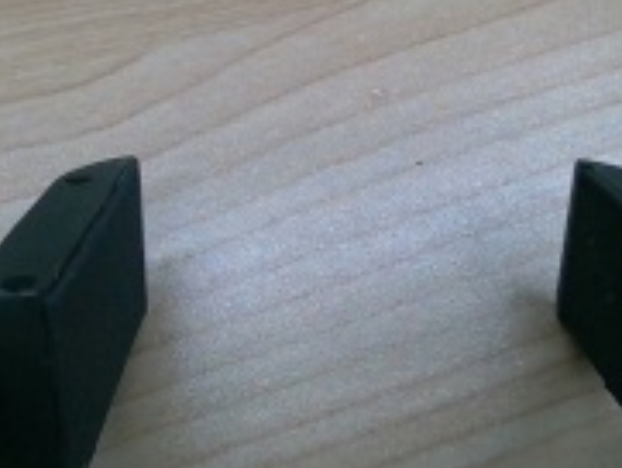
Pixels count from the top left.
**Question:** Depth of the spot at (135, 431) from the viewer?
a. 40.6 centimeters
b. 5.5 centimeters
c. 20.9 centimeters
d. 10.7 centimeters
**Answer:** d

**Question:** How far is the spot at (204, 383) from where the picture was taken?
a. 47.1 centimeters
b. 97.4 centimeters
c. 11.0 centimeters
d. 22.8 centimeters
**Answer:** c

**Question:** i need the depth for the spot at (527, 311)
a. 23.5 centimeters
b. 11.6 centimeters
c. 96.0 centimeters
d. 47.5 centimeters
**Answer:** b

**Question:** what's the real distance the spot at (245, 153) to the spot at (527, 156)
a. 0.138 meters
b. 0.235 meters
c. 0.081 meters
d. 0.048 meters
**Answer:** d

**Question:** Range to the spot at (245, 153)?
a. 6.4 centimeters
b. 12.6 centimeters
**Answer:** b

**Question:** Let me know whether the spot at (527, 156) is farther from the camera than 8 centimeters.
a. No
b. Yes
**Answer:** b

